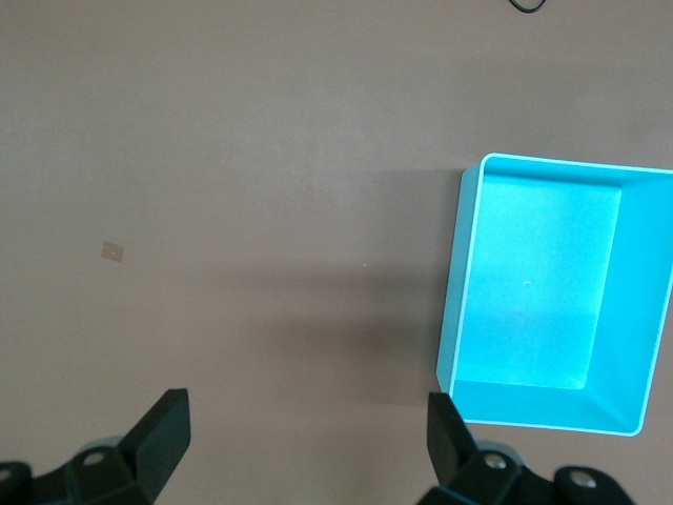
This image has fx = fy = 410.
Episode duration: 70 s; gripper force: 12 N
Camera-to-point (491,196) range? A rough figure will do. -> I'd say 0.55 m.
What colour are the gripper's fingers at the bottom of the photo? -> The gripper's fingers are black.
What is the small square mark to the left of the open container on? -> The plain greyish surface
I need to know if point (457,79) is closer than 0.26 m to the camera. Reply YES or NO. -> NO
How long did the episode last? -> The episode lasted 70 seconds.
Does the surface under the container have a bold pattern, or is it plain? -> The surface is mostly plain, with soft shadows and a few tiny specks.
Is point (598,224) at a shallower depth than point (456,448)? Reply YES or NO. -> NO
